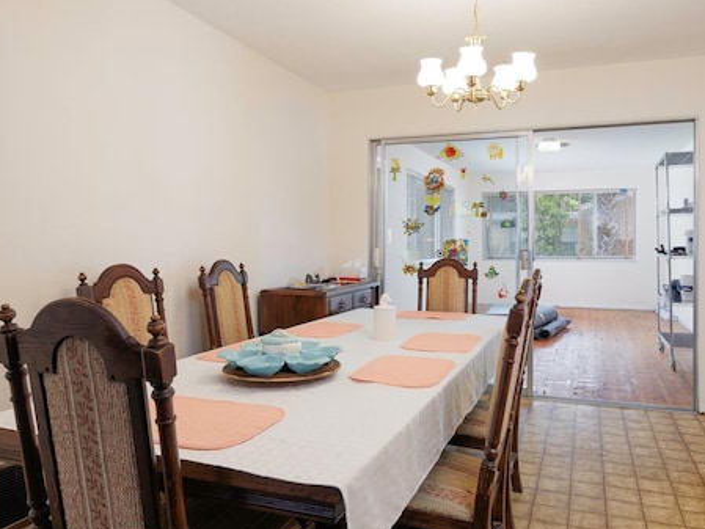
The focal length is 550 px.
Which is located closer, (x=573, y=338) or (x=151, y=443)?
(x=151, y=443)

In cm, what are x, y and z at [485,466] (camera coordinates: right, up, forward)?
(36, -55, 146)

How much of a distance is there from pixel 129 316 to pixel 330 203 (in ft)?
8.27

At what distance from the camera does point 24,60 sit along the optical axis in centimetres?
231

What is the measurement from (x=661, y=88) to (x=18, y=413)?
13.6ft

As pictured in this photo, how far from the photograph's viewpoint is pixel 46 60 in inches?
94.3

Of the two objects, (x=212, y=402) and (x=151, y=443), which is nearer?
(x=151, y=443)

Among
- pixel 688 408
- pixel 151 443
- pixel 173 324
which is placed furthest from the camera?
pixel 688 408

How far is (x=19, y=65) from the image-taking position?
2.29 meters

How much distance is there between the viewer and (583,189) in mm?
8883

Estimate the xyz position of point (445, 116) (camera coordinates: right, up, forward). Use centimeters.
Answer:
(75, 118, 436)

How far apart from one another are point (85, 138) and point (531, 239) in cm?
306

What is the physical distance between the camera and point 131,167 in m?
2.81

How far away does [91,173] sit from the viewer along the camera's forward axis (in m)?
2.60

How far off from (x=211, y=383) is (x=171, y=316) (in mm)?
1418

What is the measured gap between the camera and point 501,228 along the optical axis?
428 centimetres

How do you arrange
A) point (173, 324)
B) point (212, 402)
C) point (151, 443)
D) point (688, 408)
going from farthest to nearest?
point (688, 408) > point (173, 324) > point (212, 402) > point (151, 443)

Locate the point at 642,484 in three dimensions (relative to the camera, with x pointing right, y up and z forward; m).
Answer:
(1.43, -1.08, 2.59)

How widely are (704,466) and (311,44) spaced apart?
134 inches

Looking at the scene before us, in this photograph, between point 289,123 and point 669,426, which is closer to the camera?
point 669,426

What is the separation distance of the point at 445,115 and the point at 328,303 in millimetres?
1849

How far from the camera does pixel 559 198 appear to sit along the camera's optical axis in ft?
29.9

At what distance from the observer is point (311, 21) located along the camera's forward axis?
3.23 metres
